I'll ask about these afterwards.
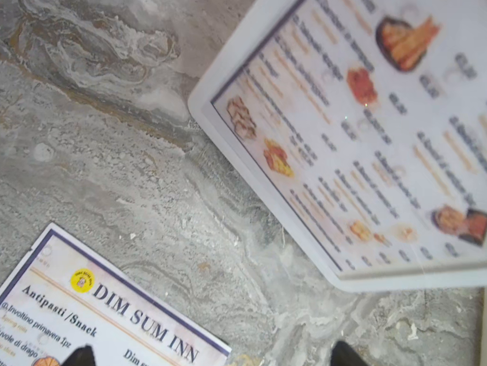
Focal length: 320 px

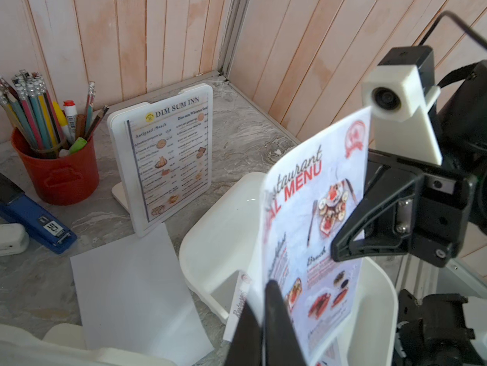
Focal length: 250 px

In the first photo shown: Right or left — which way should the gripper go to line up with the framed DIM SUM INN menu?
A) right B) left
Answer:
A) right
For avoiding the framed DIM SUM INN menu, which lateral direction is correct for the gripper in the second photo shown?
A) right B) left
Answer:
A) right
